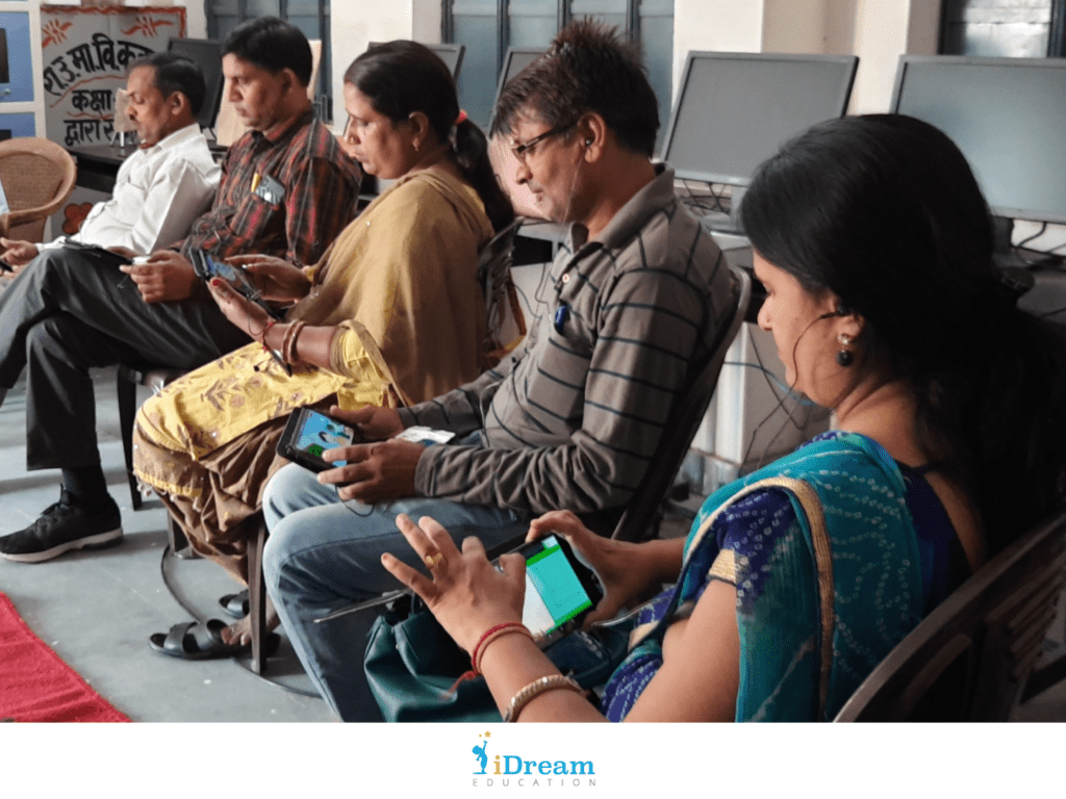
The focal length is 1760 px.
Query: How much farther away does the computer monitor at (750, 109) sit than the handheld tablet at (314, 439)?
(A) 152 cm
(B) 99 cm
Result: B
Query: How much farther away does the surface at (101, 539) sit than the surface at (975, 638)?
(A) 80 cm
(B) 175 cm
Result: B
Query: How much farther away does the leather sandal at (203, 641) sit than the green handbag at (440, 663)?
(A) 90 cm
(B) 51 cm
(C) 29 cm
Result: A
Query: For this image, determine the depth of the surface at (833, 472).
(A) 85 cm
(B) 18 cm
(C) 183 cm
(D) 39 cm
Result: C
